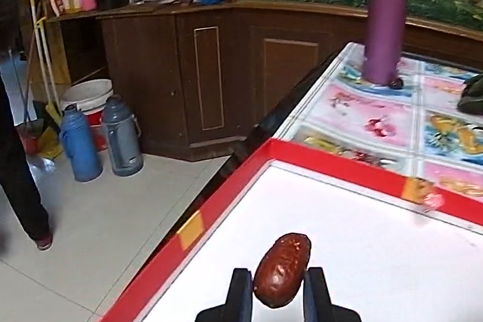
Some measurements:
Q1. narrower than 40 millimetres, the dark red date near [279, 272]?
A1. Yep

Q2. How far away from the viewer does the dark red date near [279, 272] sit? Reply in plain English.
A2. The camera sees the dark red date near [279, 272] at a depth of 11.1 centimetres.

